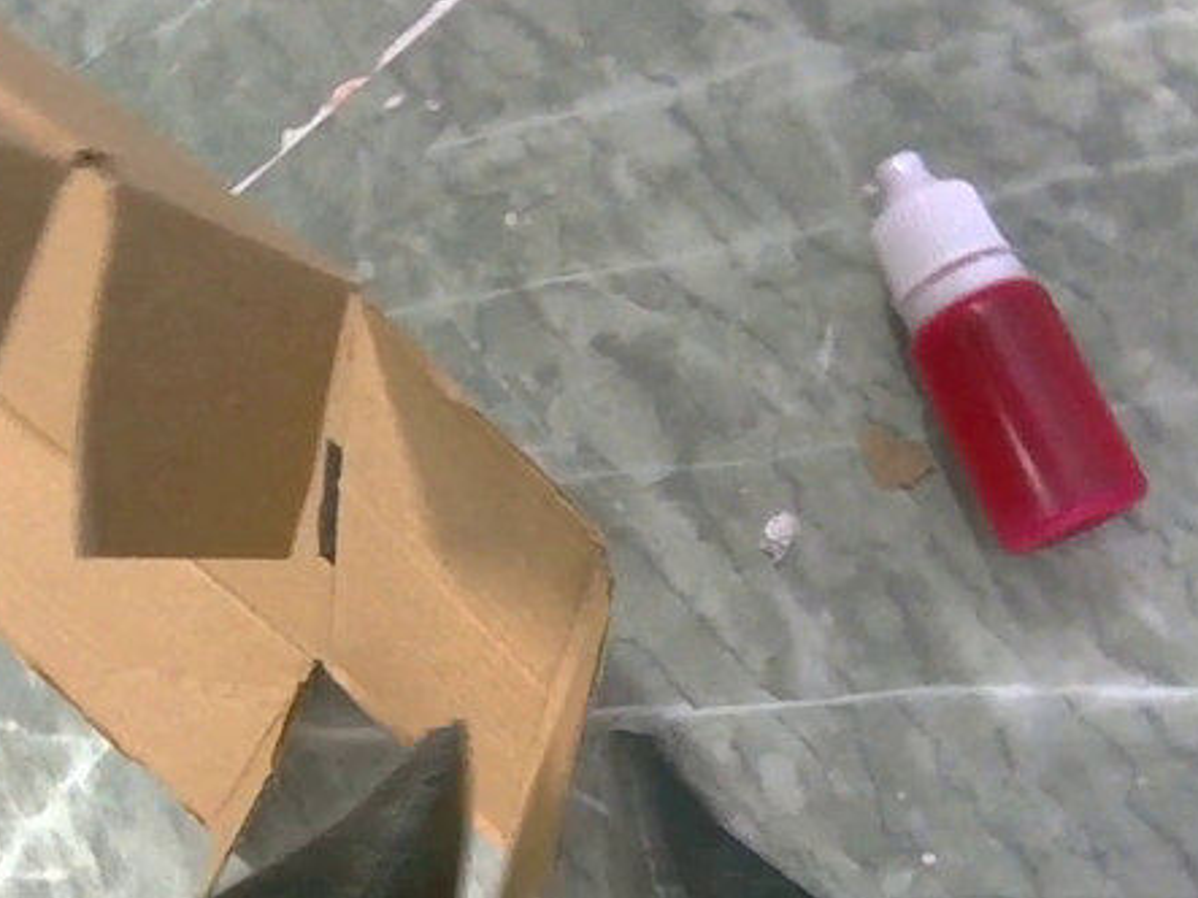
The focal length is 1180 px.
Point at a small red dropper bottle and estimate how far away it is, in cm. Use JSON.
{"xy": [1023, 412], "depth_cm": 15.4}
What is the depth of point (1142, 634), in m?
0.165
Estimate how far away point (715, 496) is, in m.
0.194
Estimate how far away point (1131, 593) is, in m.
0.166
